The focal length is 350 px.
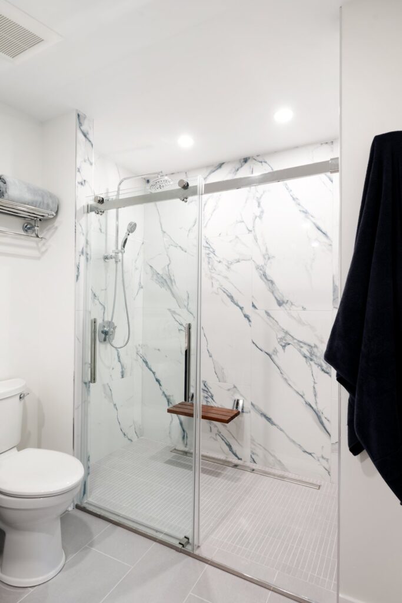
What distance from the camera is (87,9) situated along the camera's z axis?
4.81 ft

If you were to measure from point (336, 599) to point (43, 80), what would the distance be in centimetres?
286

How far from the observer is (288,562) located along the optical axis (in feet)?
5.83

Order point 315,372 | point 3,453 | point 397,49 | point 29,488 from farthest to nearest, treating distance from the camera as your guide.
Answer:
point 315,372 → point 3,453 → point 29,488 → point 397,49

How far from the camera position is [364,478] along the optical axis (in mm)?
1357

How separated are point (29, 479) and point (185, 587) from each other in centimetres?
86

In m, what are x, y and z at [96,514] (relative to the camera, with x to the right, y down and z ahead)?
(-0.63, 1.29, 2.13)

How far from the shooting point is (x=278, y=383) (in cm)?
271

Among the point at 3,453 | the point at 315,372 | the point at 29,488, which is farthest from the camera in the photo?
the point at 315,372

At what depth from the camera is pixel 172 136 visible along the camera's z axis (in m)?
2.53

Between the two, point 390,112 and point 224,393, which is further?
point 224,393

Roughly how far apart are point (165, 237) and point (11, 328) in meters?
1.13

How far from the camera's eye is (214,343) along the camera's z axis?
2988 millimetres

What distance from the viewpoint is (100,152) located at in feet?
9.27

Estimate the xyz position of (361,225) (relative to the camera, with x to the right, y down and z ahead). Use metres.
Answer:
(0.59, -0.28, 1.29)

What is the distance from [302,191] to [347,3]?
1.29 metres

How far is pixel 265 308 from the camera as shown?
2.77 meters

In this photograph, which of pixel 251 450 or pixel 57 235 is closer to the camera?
pixel 57 235

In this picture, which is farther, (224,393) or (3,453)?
(224,393)

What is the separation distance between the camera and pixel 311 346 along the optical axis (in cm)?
259

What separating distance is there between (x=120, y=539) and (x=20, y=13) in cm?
253

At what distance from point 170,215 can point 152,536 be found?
5.77 ft

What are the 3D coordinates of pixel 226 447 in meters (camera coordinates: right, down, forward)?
(0.21, 1.22, 2.93)
